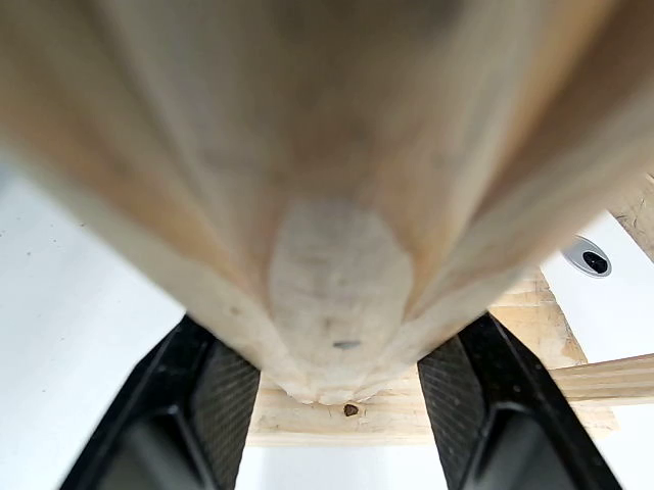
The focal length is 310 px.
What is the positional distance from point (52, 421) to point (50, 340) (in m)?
0.045

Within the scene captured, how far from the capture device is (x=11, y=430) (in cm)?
15.0

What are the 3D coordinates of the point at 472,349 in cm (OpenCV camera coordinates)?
(2.8, 1.9, 6.2)

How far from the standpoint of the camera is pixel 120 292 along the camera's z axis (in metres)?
0.200

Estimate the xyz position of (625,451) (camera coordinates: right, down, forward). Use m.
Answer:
(0.185, 0.125, 0.191)

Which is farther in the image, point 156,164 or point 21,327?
point 21,327

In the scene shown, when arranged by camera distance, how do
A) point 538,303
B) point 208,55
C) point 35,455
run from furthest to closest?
point 538,303 > point 35,455 > point 208,55

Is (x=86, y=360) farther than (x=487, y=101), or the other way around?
(x=86, y=360)

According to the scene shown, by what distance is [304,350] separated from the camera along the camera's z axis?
66 mm

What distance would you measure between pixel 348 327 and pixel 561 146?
0.044 metres

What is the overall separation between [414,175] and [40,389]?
22.1 cm

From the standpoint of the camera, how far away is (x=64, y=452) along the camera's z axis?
0.149 m

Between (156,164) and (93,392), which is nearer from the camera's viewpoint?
(156,164)

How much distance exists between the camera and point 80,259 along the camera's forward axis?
0.682 ft

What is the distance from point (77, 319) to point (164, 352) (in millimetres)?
175

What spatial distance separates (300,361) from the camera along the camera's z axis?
0.071 m

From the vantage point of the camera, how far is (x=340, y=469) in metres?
0.156

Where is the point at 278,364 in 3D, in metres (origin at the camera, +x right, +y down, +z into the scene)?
(-0.013, 0.026, 0.073)

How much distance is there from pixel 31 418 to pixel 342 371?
0.603 ft

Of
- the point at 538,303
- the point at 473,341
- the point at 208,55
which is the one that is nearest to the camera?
the point at 208,55

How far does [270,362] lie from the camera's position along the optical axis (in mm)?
72

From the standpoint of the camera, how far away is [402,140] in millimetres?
39

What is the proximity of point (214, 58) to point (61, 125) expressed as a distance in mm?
22
